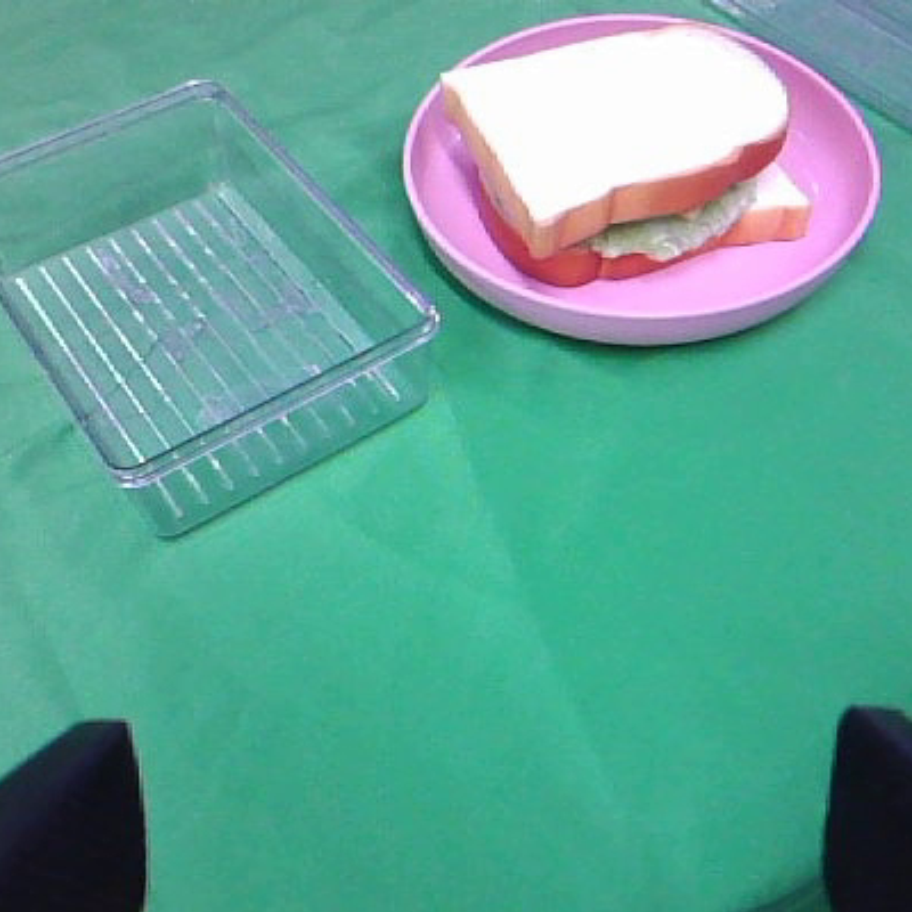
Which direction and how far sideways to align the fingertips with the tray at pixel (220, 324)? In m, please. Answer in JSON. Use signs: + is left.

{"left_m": 0.108}

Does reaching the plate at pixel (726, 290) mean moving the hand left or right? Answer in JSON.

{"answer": "right"}

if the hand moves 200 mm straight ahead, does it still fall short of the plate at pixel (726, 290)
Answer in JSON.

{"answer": true}

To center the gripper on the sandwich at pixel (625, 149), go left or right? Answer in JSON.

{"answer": "right"}

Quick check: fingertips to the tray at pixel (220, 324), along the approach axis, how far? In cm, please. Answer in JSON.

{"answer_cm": 38.4}

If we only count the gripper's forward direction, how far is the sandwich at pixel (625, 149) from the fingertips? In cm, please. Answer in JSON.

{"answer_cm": 39.2}

